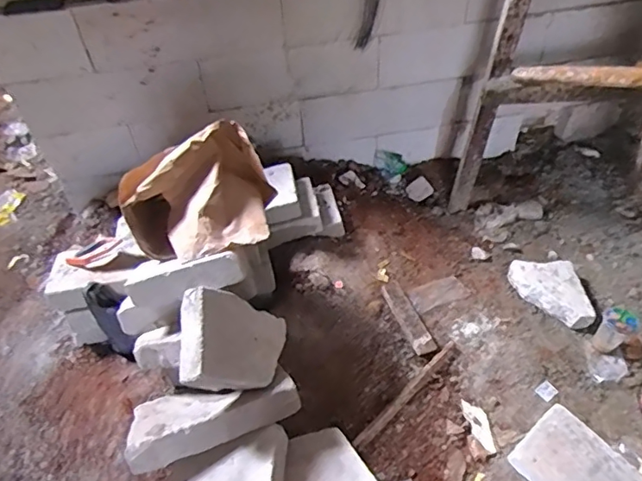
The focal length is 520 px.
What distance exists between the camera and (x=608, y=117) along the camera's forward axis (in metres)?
2.194

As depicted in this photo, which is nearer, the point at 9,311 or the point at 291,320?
the point at 291,320

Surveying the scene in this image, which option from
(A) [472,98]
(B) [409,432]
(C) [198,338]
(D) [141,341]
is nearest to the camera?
(C) [198,338]

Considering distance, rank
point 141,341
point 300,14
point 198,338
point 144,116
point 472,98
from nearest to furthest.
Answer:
point 198,338, point 141,341, point 300,14, point 144,116, point 472,98

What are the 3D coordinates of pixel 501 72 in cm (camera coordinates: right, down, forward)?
(55.3, -51.4, 160.6)

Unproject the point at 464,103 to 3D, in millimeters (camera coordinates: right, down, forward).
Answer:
(524, -500, 1914)

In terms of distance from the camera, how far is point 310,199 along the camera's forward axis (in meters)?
1.658

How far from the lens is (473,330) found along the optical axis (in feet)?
5.242

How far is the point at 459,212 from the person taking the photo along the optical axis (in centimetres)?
195.7

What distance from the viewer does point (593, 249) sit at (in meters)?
1.808

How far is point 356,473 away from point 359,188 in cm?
105.3

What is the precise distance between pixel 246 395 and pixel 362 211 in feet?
2.945

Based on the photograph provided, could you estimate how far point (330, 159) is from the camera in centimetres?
197.0

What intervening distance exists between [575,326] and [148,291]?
125.8 cm

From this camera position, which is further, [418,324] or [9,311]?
[9,311]

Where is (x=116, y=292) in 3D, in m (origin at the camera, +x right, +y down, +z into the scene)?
(-0.548, 0.138, 1.394)

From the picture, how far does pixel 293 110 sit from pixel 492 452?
1.226m

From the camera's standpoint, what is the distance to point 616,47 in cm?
182.2

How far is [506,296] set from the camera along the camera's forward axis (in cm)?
169.3

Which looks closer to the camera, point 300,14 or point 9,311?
point 300,14

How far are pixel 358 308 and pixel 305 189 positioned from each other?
1.369ft

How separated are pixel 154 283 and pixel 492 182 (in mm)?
1366

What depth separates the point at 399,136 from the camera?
1964mm
